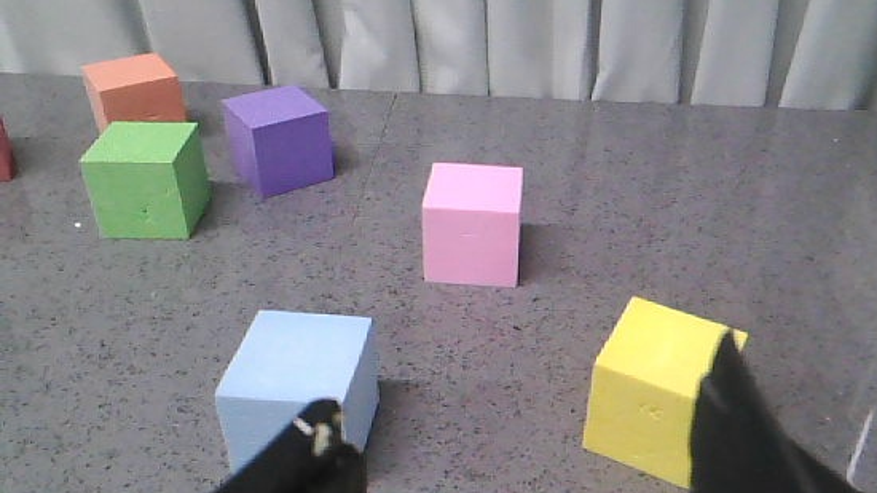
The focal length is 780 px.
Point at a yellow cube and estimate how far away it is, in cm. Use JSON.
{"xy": [654, 362], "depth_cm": 37.9}
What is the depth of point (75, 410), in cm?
41.9
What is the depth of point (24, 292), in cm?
49.9
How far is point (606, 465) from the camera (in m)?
0.402
